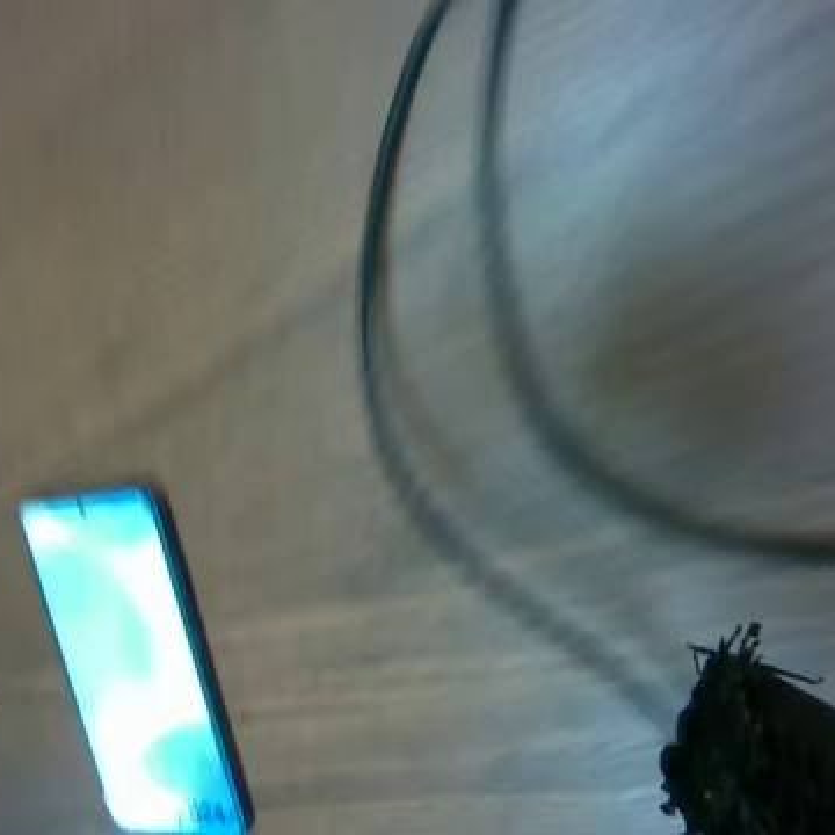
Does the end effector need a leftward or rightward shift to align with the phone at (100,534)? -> left
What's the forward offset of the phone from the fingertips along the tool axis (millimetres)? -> 194
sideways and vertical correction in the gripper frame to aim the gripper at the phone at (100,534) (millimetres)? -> 97 to the left, then 106 down
